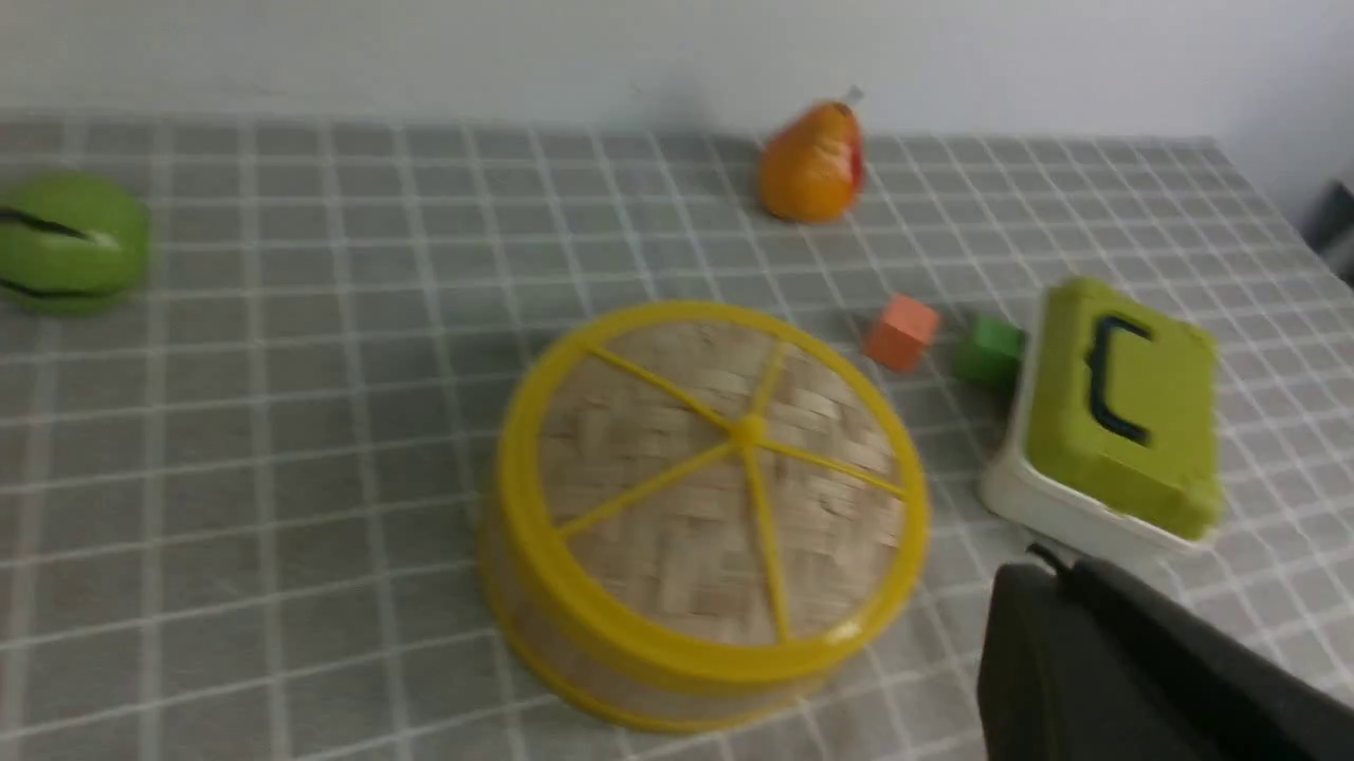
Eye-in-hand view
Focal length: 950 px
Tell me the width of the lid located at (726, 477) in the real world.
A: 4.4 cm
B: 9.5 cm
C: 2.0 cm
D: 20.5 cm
D
